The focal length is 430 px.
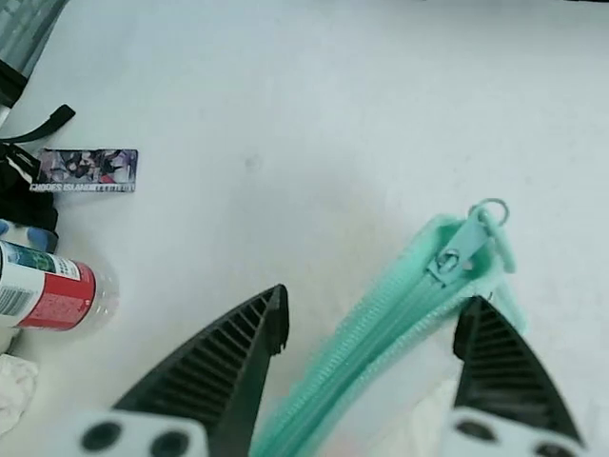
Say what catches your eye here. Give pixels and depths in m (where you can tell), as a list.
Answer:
- thin ring (495,211)
- small printed rectangular card (86,169): 0.445 m

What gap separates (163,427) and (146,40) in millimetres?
498

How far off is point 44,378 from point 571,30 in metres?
0.546

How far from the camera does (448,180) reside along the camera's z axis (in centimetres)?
34.1

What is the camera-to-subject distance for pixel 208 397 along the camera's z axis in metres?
0.087

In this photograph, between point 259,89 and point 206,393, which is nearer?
point 206,393

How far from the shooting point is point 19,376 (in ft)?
1.287

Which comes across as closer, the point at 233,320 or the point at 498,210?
the point at 233,320

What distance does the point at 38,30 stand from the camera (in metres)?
0.561

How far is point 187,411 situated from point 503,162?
316 mm

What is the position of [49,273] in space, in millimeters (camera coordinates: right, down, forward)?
(-212, 36, 345)

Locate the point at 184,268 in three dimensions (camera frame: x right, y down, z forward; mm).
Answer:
(-116, 35, 387)

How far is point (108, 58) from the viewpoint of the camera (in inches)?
19.23

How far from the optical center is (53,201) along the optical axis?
454 mm

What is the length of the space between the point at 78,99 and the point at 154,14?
0.420 feet

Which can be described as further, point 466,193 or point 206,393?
point 466,193

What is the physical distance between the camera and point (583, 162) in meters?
0.317

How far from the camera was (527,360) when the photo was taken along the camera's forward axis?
0.097m
